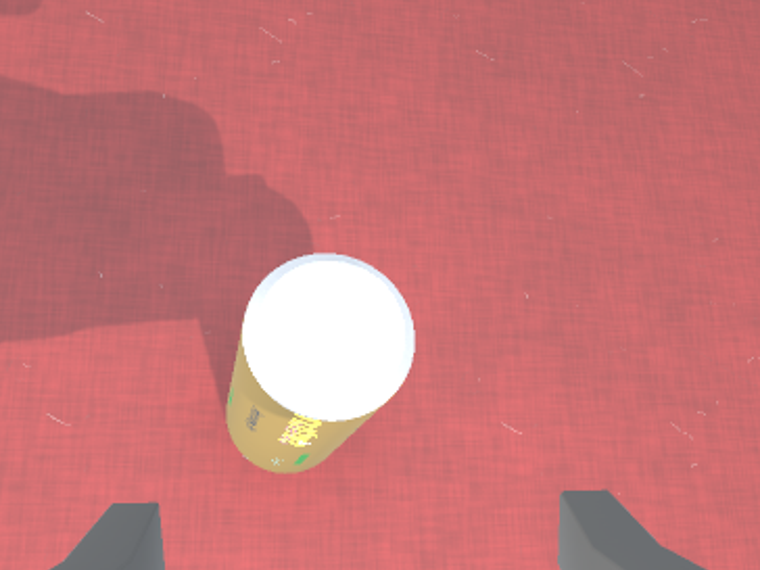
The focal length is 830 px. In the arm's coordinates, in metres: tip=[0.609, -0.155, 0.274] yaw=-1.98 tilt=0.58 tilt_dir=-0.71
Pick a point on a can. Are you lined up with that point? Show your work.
Can: pixel (316, 360)
Where the gripper would land: (252, 565)
Offset right in the image ≈ 0.009 m
Offset up in the image ≈ 0.056 m
Image right, in the arm's axes = (cos(yaw), sin(yaw)) = (cos(-1.98), sin(-1.98)) = (-0.398, -0.917)
Image up, in the arm's axes = (-sin(yaw), cos(yaw)) = (0.917, -0.398)
Move = offset right × image right + offset up × image up = 0.009 × (-0.398, -0.917) + 0.056 × (0.917, -0.398) = (0.048, -0.031) m
Goal = tip + move = (0.609, -0.155) + (0.048, -0.031) = (0.657, -0.186) m
Distance to move = √(0.048² + (-0.031)²) = 0.057 m
Lined up (within 0.02 m)? 0.057 ≥ 0.02, so no
